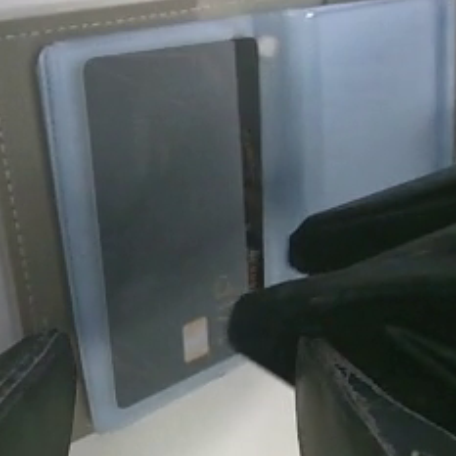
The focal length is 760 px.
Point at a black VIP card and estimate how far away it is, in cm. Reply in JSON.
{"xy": [171, 112], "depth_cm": 18.7}
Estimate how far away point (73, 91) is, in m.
0.172
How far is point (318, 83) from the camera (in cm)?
21.2
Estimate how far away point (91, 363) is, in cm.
19.3
